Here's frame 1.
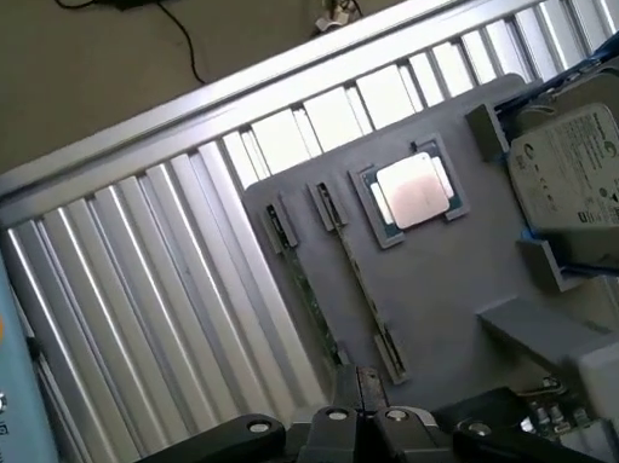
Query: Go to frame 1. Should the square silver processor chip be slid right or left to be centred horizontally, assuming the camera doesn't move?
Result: left
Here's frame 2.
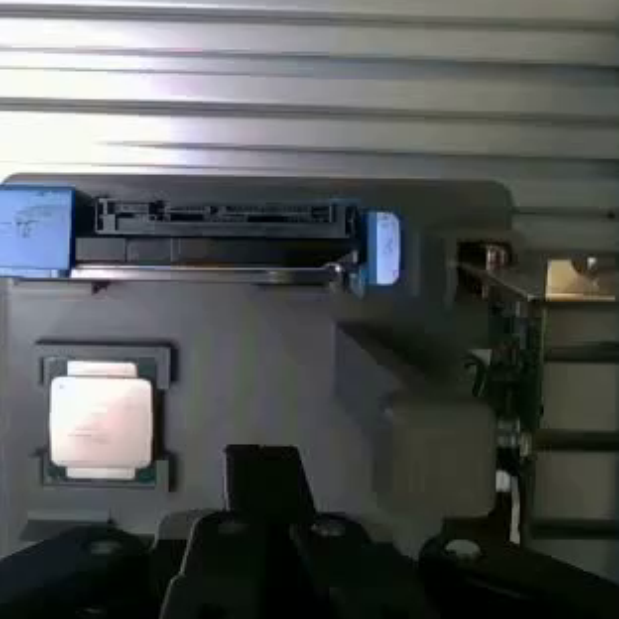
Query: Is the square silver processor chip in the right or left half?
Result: left
